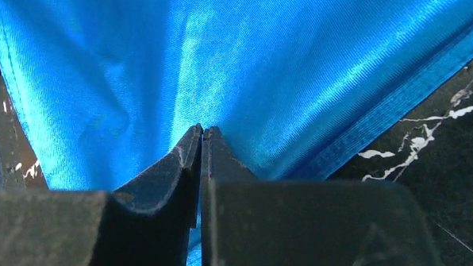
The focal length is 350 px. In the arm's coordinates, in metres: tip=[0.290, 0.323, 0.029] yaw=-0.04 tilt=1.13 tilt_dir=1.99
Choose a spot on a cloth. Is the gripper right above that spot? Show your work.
Cloth: at (271, 17)
Where the gripper would land: (210, 132)
Error right in the picture ≈ 0.032 m
Error up in the picture ≈ 0.046 m
Picture right, in the arm's axes = (cos(yaw), sin(yaw)) = (cos(-0.04), sin(-0.04)) = (0.999, -0.040)
Picture up, in the arm's axes = (-sin(yaw), cos(yaw)) = (0.040, 0.999)
Move = error right × picture right + error up × picture up = 0.032 × (0.999, -0.040) + 0.046 × (0.040, 0.999) = (0.034, 0.045) m
Goal = tip + move = (0.290, 0.323) + (0.034, 0.045) = (0.324, 0.368) m
Length of the move = √(0.034² + 0.045²) = 0.056 m
Lined up (within 0.02 m)? 0.056 ≥ 0.02, so no
